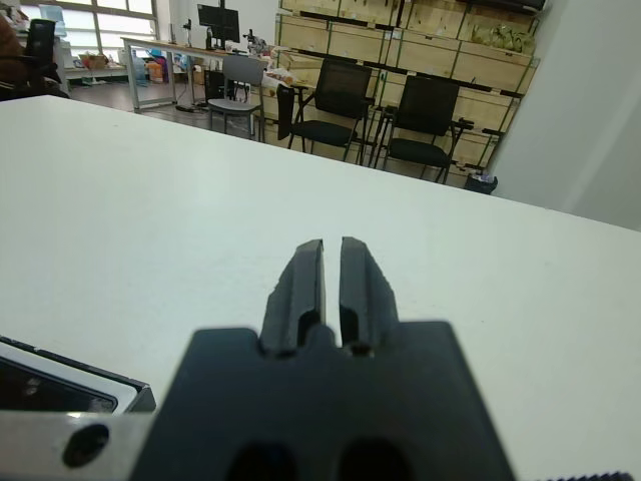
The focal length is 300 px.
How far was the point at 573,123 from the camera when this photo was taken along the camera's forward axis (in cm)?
221.6

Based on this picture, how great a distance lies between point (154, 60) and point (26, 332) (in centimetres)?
578.0

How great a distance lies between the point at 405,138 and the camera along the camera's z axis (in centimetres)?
274.9

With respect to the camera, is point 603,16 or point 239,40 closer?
point 603,16

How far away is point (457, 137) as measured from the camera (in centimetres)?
259.4

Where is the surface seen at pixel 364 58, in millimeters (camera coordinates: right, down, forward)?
(309, -1839, 2746)

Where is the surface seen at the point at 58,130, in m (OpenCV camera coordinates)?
(-0.492, -0.229, 0.525)

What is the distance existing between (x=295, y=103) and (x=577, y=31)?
2.249 meters

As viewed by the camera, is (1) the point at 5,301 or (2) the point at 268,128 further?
(2) the point at 268,128

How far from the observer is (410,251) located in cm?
36.6

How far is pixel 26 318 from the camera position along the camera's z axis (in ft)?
0.644

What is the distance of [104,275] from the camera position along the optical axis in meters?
0.244

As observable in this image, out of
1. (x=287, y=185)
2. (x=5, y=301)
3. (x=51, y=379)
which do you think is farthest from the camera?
(x=287, y=185)

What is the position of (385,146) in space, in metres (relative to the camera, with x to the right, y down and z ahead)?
(0.507, -1.029, 2.769)

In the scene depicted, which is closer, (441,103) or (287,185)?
(287,185)

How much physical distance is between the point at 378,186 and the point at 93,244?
0.426m

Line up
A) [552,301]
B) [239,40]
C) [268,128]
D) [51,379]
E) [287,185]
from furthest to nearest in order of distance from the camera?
[239,40] → [268,128] → [287,185] → [552,301] → [51,379]

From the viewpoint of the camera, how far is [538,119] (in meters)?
2.391

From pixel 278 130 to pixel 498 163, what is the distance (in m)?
1.989

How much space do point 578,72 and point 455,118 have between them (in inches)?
35.20

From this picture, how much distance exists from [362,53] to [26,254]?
3169 mm

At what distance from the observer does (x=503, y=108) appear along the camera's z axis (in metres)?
2.556

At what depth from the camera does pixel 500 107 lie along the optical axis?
2558 millimetres
